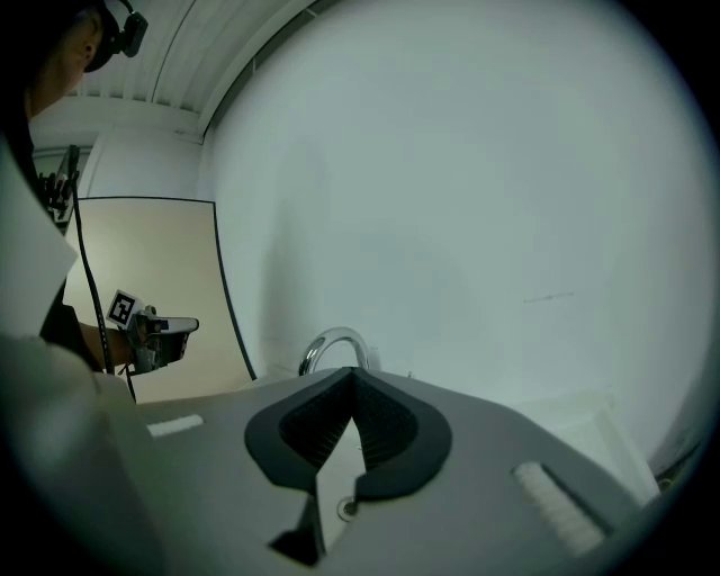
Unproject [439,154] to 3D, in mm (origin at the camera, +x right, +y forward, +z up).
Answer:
(159, 255, 245)

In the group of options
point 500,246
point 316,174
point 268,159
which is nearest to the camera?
point 500,246

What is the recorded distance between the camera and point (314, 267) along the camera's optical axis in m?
0.447

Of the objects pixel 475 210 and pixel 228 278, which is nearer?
pixel 475 210

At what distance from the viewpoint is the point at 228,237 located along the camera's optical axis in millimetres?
761

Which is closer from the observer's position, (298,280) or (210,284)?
(298,280)

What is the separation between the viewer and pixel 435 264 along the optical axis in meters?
0.289

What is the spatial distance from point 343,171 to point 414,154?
0.557 feet

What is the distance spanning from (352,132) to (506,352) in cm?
58.1

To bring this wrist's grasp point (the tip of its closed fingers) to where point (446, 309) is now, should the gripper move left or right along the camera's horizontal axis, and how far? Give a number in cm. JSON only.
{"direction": "right", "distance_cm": 17.4}

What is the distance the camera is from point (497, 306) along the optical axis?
0.239 m

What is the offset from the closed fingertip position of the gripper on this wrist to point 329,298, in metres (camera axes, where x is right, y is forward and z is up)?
(-0.058, 0.325, 0.018)

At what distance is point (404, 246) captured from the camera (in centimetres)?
31.6

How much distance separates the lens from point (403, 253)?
1.047 ft

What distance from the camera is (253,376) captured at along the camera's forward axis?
782 mm

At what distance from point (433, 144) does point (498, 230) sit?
0.202 meters

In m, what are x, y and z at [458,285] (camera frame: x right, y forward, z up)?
(0.182, 0.272, -0.001)

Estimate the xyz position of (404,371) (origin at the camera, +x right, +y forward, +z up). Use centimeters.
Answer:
(10.9, 34.1, -19.0)

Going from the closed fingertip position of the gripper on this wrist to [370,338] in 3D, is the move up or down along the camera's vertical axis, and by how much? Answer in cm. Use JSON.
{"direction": "down", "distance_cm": 6.9}

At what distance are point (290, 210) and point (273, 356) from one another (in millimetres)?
555

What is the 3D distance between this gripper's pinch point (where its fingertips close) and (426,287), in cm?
24.7

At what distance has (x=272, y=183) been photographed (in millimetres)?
518

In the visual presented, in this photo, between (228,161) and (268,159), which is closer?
(268,159)

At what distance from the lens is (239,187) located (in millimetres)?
672

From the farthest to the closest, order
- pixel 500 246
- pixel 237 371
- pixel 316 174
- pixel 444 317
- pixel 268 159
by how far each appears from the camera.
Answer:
pixel 237 371
pixel 268 159
pixel 316 174
pixel 444 317
pixel 500 246

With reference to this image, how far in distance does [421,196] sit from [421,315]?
227 millimetres

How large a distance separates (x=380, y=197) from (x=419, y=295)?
0.213 meters
